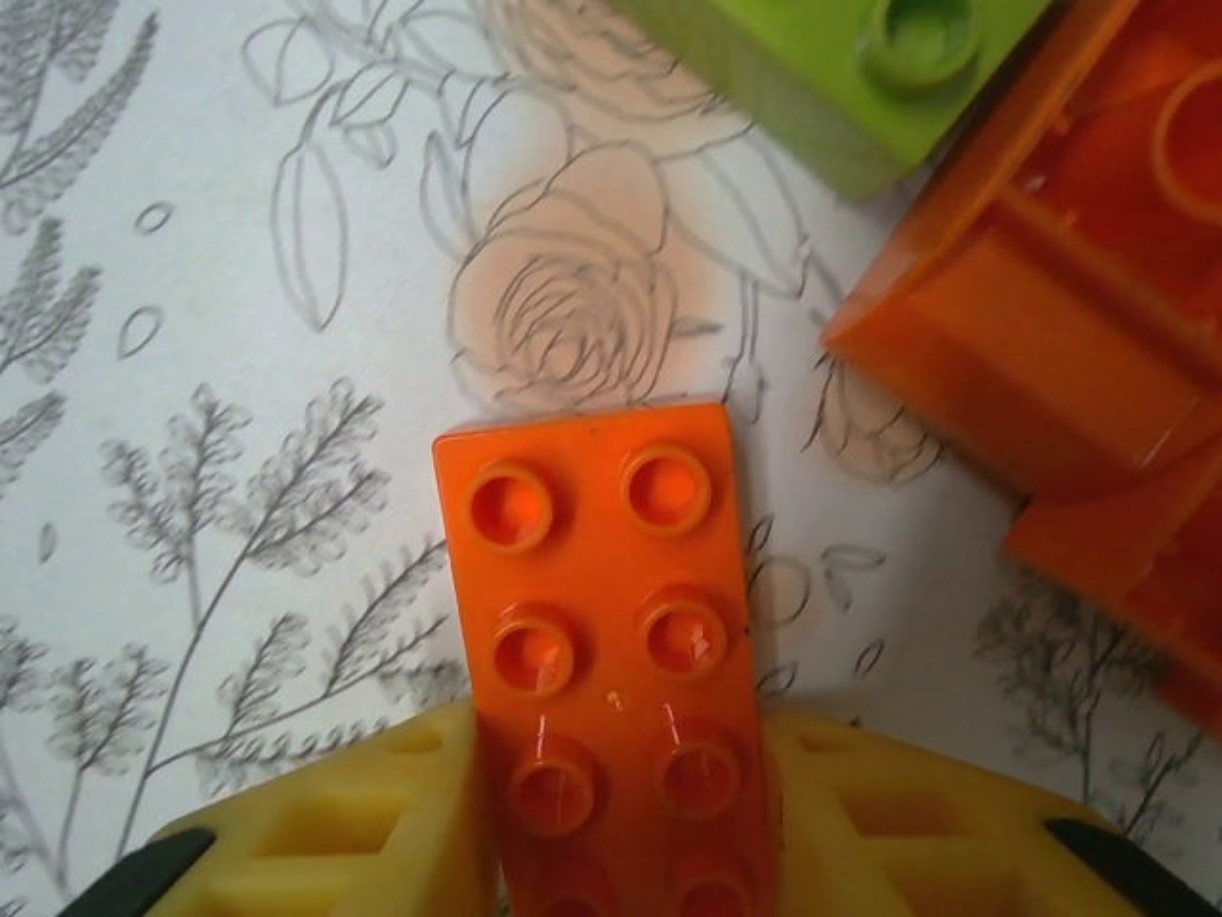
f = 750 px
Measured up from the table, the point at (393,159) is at 0 centimetres.
